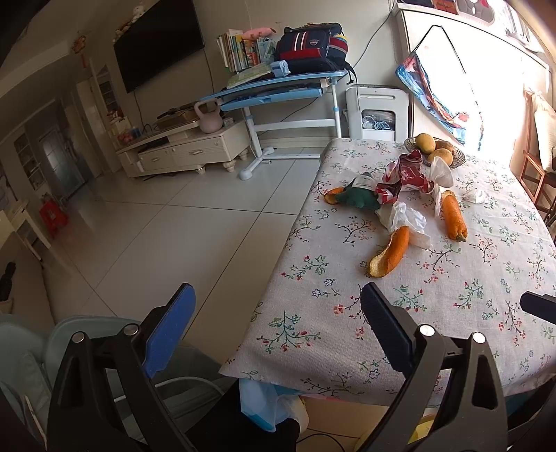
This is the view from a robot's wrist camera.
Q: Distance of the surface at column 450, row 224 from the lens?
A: 21.4 cm
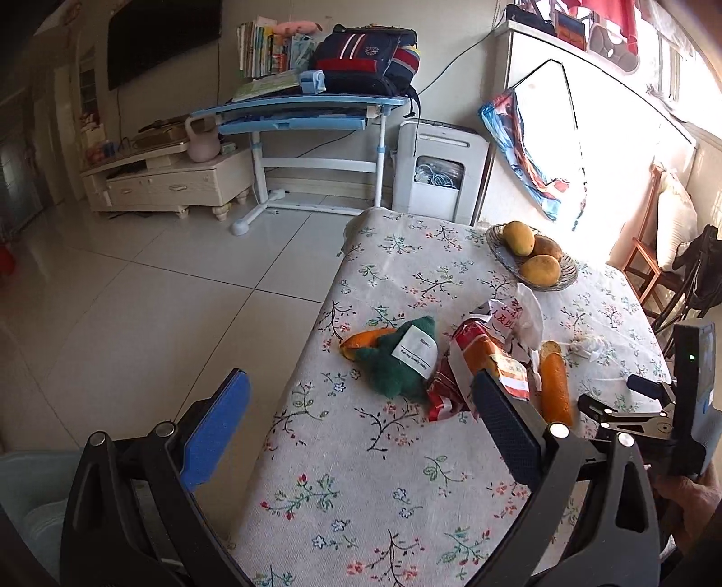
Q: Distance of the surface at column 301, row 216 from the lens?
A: 126.0 cm
